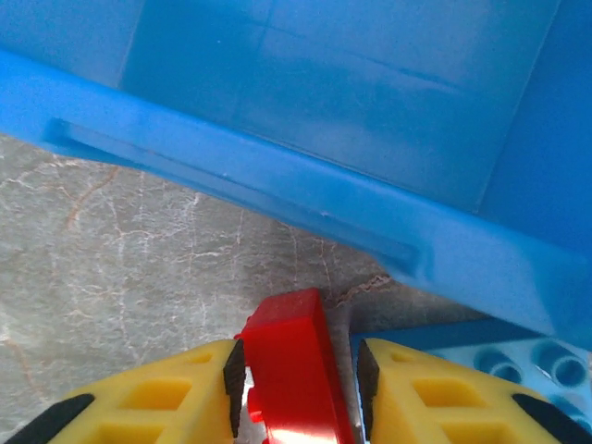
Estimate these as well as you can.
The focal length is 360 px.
Operator: Tell me the distance from the camera to the bin @ x=277, y=185. (in cm) Format: JSON
Robot: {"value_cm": 7}
Operator: Tell me the distance from the camera to the spot at pixel x=264, y=186. (in cm) Format: JSON
Robot: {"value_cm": 7}
Operator: Tell me the distance from the camera to the spot at pixel x=264, y=274. (in cm) Format: JSON
Robot: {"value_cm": 12}
Operator: Tell me the distance from the camera to the spot at pixel x=325, y=299. (in cm) Format: JSON
Robot: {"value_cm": 12}
Operator: Tell me the distance from the camera to the spot at pixel x=184, y=25. (in cm) Format: JSON
Robot: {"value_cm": 12}
Operator: Tell me the distance from the camera to the spot at pixel x=218, y=86. (in cm) Format: JSON
Robot: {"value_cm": 12}
Operator: Distance of the spot at pixel x=254, y=237 relative to the bin @ x=277, y=185, in cm? Format: JSON
Robot: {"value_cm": 6}
